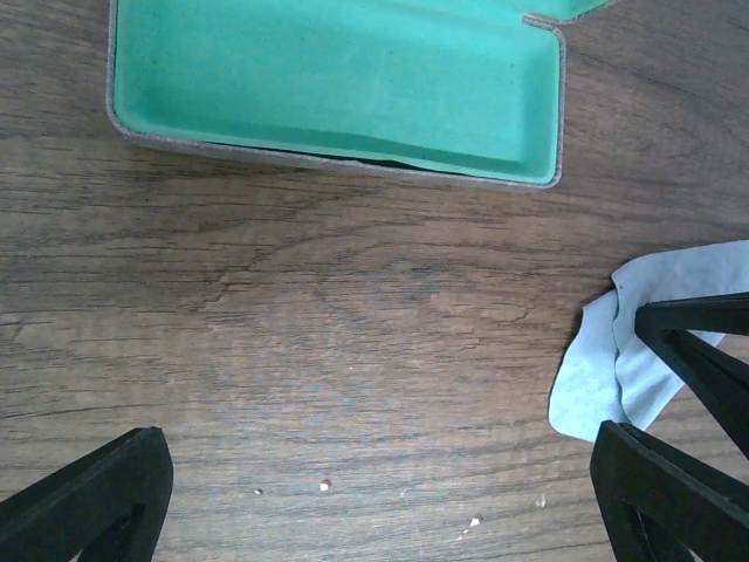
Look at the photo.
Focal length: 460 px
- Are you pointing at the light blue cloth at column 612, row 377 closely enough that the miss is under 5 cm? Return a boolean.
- False
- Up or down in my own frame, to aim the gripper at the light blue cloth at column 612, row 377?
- It's down in the gripper's frame.
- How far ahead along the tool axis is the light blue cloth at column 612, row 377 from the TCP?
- The light blue cloth at column 612, row 377: 10.5 cm.
